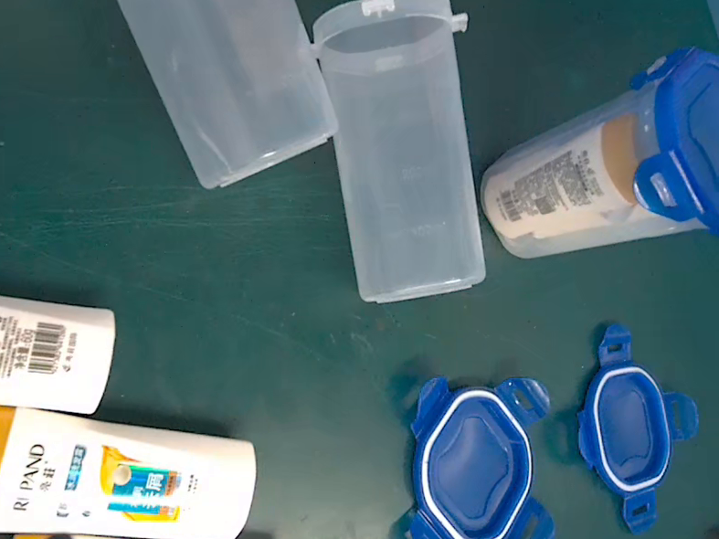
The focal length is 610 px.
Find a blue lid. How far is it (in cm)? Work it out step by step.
Location: (706, 180)
Edges: (697, 50), (705, 226)
Size in the image = √((705 - 697)² + (226 - 50)²) = 176 px
Real size ≈ 8.2 cm
Distance from the camera = focal length · real size / size in the image = 610 · 8.2 / 176 = 28.4 cm
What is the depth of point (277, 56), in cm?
26.9
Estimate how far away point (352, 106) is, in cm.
30.1
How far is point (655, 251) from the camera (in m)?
0.488
